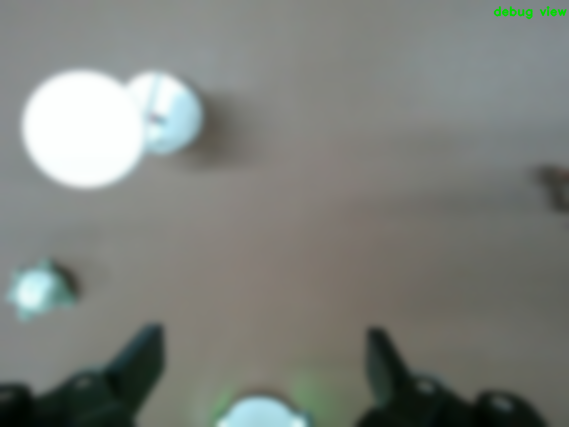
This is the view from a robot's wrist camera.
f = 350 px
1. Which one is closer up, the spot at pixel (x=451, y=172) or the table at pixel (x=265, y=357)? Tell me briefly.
Closer: the spot at pixel (x=451, y=172)
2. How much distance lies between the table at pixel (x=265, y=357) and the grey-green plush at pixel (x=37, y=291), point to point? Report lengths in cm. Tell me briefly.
Best guess: 43 centimeters.
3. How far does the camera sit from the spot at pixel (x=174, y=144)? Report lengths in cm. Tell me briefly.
Looks like 53 centimeters.
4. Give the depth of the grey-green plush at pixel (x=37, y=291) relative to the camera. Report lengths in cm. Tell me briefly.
Roughly 59 centimeters from the viewpoint.
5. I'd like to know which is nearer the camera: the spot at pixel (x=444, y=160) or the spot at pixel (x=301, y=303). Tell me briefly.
Looks like the spot at pixel (x=444, y=160).
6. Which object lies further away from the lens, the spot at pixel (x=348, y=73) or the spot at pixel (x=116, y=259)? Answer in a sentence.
The farther one is the spot at pixel (x=116, y=259).
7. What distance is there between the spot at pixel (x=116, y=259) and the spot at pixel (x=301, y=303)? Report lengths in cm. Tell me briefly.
About 35 centimeters apart.
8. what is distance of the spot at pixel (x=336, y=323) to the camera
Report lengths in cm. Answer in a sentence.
I'd estimate 65 centimeters.
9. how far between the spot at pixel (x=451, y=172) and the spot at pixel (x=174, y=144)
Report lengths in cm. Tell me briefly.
Around 44 centimeters, point to point.
